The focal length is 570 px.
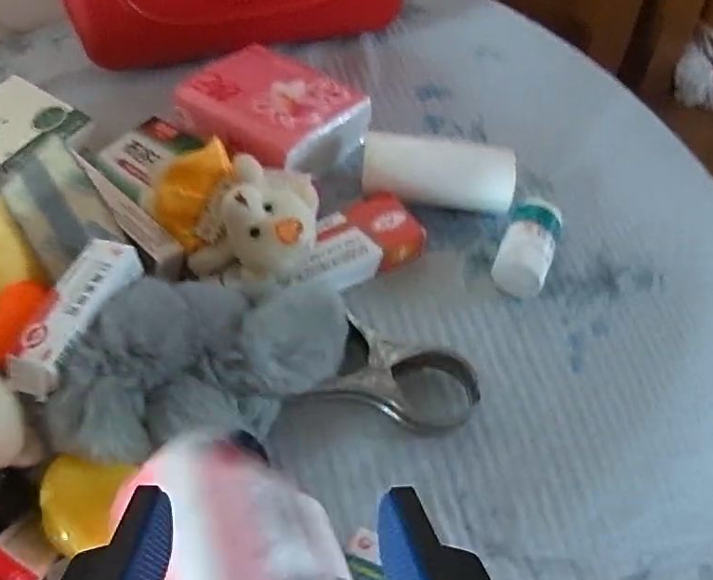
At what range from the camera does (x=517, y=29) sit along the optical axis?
561 mm

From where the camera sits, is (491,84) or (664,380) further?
(491,84)

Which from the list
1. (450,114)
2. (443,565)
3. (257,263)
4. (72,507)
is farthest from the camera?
(450,114)

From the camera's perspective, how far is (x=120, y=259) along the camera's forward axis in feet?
0.806

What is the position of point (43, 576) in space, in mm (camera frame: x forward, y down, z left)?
(184, 116, 125)

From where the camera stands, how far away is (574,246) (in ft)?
1.274

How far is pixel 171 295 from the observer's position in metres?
0.254

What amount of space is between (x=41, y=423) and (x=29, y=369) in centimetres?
2.4

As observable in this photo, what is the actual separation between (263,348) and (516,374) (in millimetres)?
154

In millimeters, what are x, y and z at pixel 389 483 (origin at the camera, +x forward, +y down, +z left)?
(287, 101, -19)

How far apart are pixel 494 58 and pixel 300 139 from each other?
10.73 inches

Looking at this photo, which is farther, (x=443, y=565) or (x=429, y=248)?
(x=429, y=248)

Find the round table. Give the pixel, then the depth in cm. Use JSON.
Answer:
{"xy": [640, 424], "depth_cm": 31.3}

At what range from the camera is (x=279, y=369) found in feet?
0.891

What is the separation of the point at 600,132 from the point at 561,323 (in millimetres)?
221

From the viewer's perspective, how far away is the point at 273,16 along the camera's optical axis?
479 millimetres

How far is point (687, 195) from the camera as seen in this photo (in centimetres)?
43.3

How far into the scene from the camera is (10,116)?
379mm
